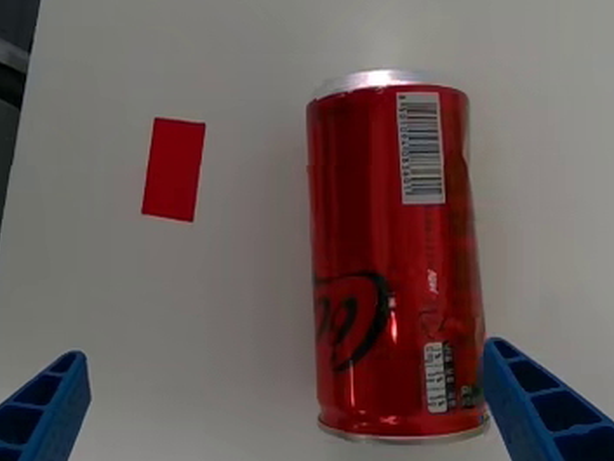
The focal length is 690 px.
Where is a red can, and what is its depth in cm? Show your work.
Pixel: (393, 247)
Opposite edges: (388, 70), (404, 440)
Size in the image = sqrt((404 - 388)^2 + (440 - 70)^2) = 370 px
True size: about 10.3 cm
Depth = focal length * true size / size in the image = 690 * 10.3 / 370 = 19.2 cm
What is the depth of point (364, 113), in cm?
19.7
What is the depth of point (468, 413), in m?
0.188
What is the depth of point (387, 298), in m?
0.189
